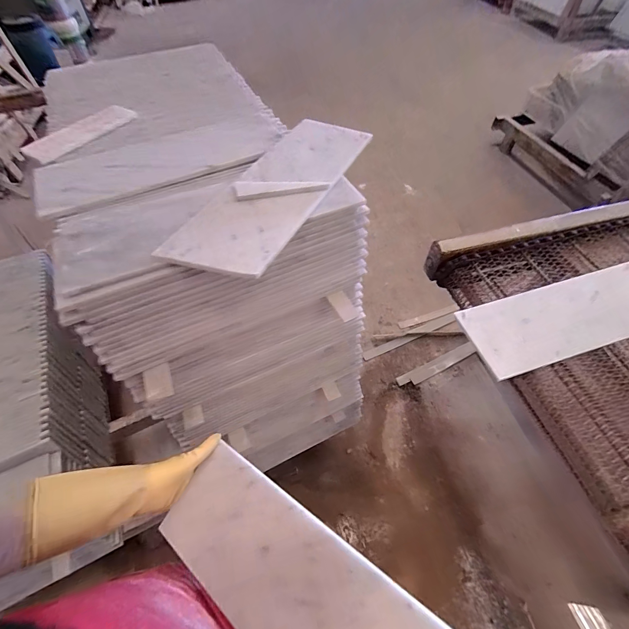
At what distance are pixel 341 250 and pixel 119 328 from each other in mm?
384

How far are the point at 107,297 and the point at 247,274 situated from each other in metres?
0.202

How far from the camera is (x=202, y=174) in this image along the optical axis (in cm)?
61.2

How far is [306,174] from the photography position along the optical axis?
0.597m

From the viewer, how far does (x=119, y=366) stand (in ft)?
1.674

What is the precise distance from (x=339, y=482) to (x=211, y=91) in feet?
4.366

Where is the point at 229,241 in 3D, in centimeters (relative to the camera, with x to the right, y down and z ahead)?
(-12.4, -10.6, 46.6)

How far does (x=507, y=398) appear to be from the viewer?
129.7cm

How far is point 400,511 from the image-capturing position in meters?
1.148

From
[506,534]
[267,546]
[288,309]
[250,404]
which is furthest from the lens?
[506,534]

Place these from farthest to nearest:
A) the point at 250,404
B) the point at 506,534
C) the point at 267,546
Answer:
the point at 506,534 → the point at 250,404 → the point at 267,546

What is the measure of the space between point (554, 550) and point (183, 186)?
1.532 m

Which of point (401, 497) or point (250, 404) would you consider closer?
point (250, 404)

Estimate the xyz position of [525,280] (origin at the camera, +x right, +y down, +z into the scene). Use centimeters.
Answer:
(50.8, -8.3, 76.8)

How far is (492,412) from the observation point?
1.318m

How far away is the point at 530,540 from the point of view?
3.625 feet

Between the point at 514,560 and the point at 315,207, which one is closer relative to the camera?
the point at 315,207

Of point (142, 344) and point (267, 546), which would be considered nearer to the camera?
point (267, 546)

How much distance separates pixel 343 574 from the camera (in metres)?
0.391

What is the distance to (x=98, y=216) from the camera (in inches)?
20.45

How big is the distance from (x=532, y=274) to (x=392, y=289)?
102.3 centimetres

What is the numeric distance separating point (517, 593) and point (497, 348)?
99.6 cm

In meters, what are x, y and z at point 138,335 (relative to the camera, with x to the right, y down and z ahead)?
(-0.273, 0.032, 0.497)
